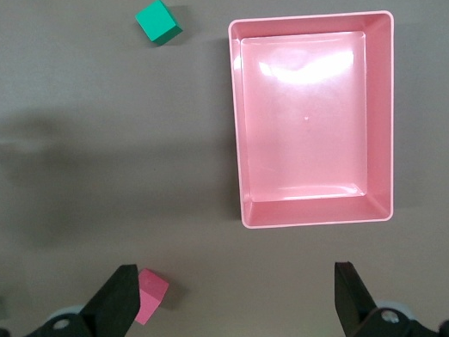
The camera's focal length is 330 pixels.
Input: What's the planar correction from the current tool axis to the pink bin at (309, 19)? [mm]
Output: Right: 88 millimetres; up: 209 millimetres.
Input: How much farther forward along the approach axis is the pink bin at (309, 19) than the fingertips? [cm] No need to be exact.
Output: 35 centimetres.
